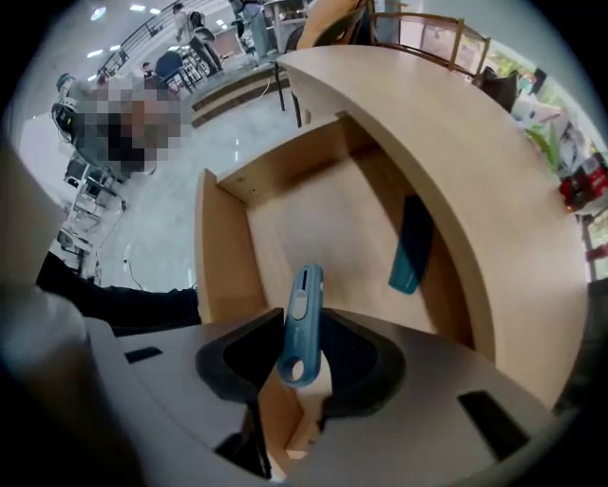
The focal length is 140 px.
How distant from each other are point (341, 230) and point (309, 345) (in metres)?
0.135

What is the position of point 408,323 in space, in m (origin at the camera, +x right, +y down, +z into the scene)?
(0.118, 0.095, 0.129)

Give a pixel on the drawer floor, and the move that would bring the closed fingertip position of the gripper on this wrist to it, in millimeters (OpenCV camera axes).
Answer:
(313, 224), offset (17, -75, 86)

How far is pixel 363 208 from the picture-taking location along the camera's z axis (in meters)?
0.182

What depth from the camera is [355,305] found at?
151mm

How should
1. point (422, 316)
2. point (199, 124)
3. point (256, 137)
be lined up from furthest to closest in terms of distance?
1. point (199, 124)
2. point (256, 137)
3. point (422, 316)

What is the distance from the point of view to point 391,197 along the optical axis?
0.572ft

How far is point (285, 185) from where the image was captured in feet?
0.718

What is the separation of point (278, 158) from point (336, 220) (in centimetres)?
11.4

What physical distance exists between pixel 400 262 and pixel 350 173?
0.144m

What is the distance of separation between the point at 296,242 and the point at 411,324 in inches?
6.87

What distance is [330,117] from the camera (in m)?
0.149

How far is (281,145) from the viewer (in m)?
0.161

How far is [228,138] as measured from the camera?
0.881 metres

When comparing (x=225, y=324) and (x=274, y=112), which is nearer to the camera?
(x=225, y=324)

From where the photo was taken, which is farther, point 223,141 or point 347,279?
point 223,141

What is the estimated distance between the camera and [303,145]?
0.169 meters

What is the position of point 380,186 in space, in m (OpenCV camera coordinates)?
(0.106, -0.076, 0.183)
